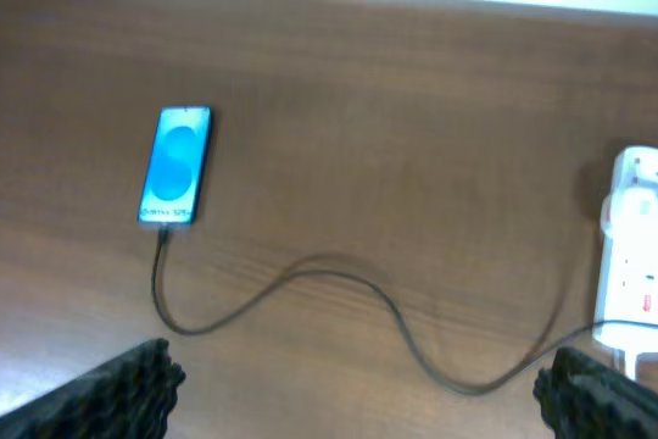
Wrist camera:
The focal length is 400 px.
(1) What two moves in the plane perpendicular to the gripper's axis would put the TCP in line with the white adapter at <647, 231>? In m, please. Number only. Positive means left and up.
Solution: (-0.261, -0.090)
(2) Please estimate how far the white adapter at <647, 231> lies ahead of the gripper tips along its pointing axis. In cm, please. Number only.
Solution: 25.5
